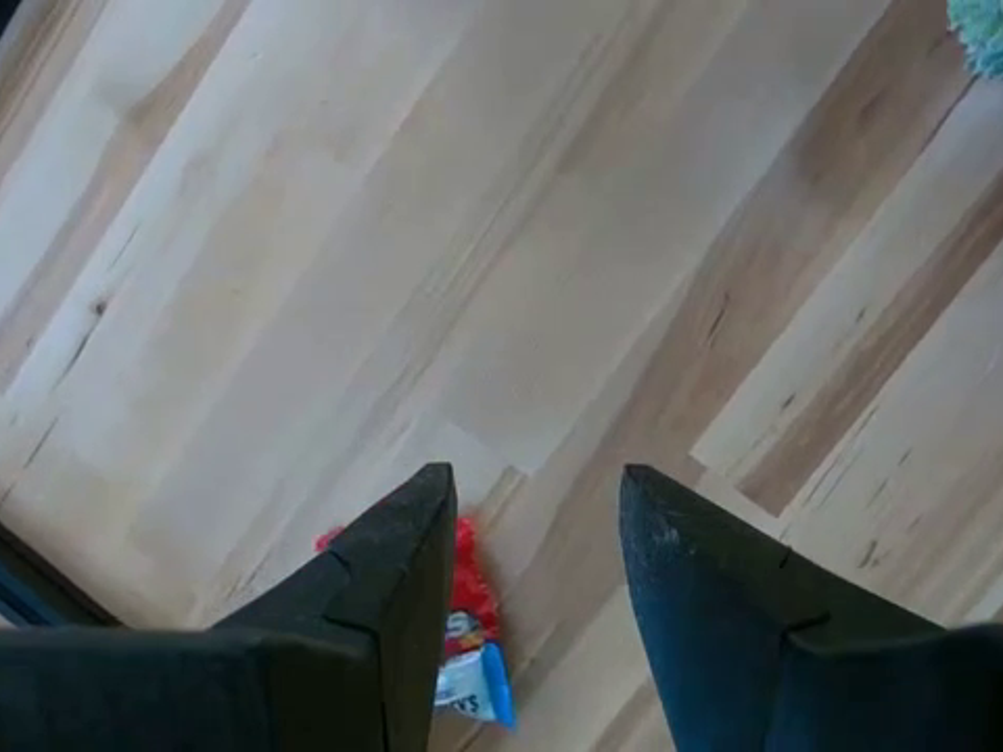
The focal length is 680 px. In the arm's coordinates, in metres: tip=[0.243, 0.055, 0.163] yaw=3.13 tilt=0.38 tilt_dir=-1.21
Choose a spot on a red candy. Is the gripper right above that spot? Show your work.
Red candy: pixel (469, 625)
Spot straight below the gripper: (569, 429)
Error right in the picture ≈ -0.041 m
Error up in the picture ≈ -0.080 m
Picture right, in the arm's axes = (cos(yaw), sin(yaw)) = (cos(3.13), sin(3.13)) = (-1.000, 0.012)
Picture up, in the arm's axes = (-sin(yaw), cos(yaw)) = (-0.012, -1.000)
Move = error right · picture right + error up · picture up = -0.041 · (-1.000, 0.012) + (-0.080) · (-0.012, -1.000) = (0.042, 0.080) m
Goal = tip + move = (0.243, 0.055) + (0.042, 0.080) = (0.285, 0.135) m
Distance to move = √(0.042² + 0.080²) = 0.090 m
Lined up (within 0.02 m)? 0.090 ≥ 0.02, so no
